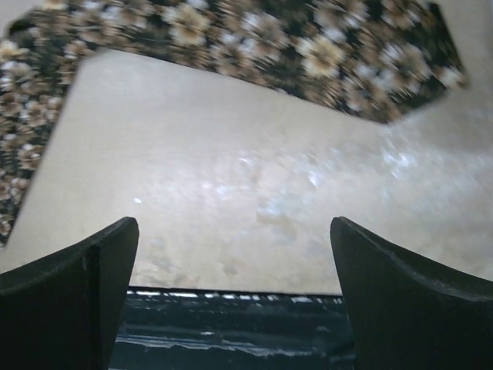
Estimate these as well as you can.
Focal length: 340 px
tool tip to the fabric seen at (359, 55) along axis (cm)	12.8
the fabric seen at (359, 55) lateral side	right
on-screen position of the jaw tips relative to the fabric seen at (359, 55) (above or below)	below
